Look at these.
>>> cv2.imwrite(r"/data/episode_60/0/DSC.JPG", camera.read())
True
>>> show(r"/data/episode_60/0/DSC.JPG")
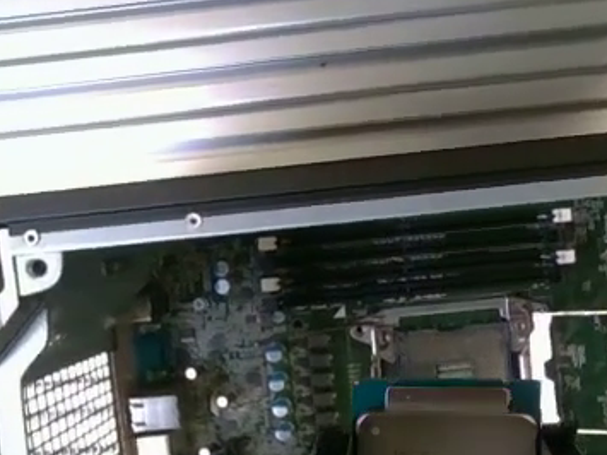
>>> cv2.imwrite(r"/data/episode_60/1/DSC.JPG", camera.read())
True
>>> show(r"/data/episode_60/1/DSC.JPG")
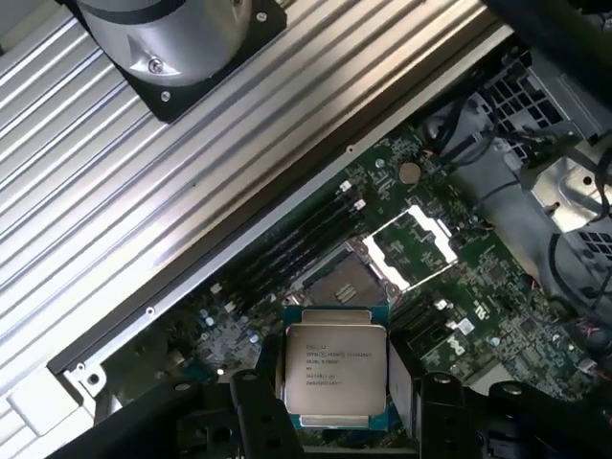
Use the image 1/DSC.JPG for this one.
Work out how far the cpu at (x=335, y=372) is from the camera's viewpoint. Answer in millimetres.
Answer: 156 mm
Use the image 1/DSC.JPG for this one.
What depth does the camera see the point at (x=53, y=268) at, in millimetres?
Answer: 380 mm
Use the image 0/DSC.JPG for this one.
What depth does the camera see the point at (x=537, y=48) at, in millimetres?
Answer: 358 mm
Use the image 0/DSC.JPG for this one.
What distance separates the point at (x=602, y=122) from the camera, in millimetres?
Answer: 351 mm
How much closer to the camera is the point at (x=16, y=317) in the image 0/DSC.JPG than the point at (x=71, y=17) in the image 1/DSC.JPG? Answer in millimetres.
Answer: 144 mm
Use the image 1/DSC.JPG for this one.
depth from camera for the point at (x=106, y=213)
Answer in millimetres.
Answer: 377 mm
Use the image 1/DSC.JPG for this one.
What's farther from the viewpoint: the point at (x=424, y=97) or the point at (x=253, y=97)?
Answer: the point at (x=253, y=97)
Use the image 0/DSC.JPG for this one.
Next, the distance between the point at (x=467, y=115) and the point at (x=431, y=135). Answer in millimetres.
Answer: 23 mm
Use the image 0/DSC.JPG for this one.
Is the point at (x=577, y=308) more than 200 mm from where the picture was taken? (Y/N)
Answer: Y
